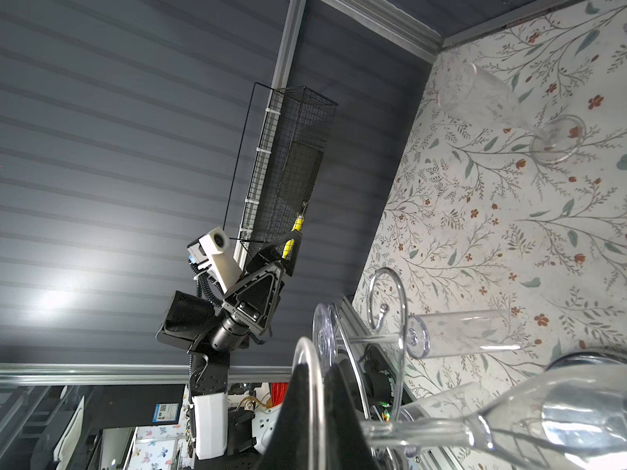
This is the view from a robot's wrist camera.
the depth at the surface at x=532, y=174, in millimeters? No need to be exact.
411 millimetres or so.
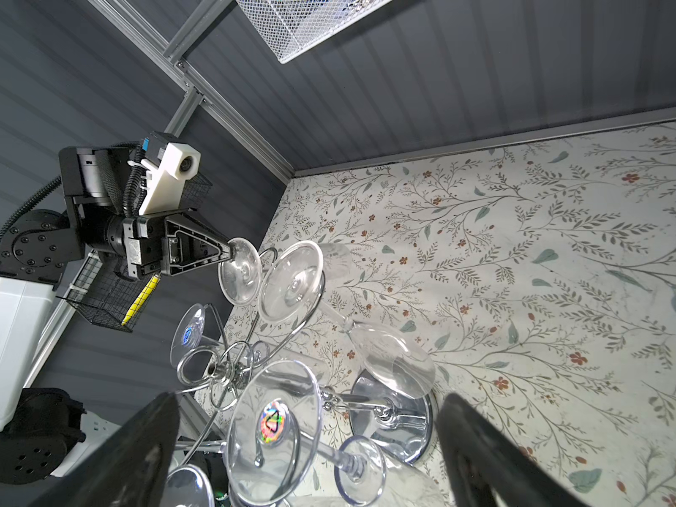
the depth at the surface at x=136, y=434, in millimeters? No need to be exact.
69 millimetres or so.
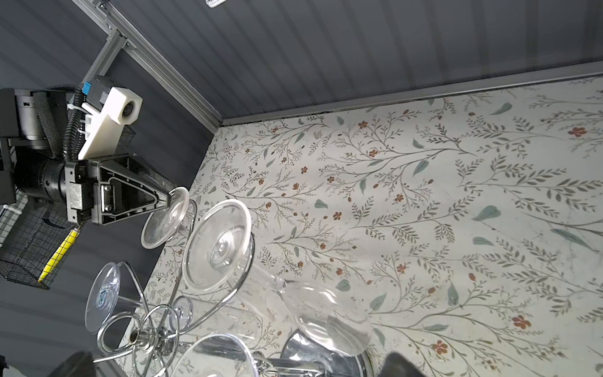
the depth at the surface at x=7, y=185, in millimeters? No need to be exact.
276 millimetres or so.
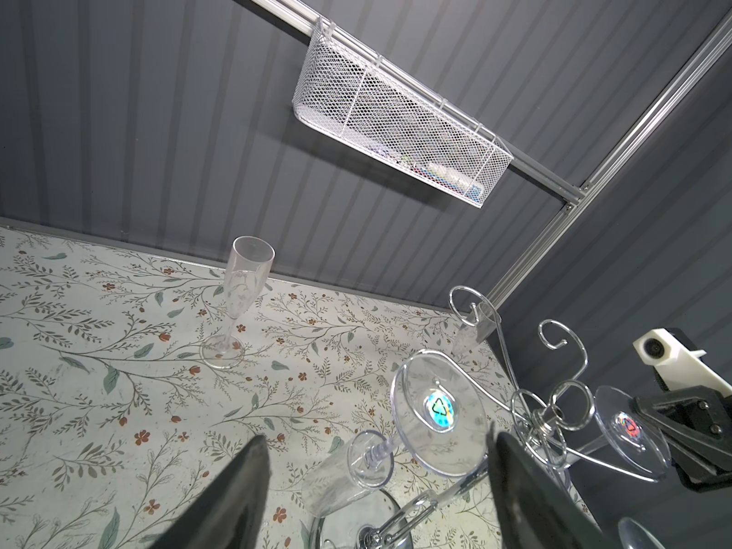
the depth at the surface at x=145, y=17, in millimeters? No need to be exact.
440 millimetres or so.
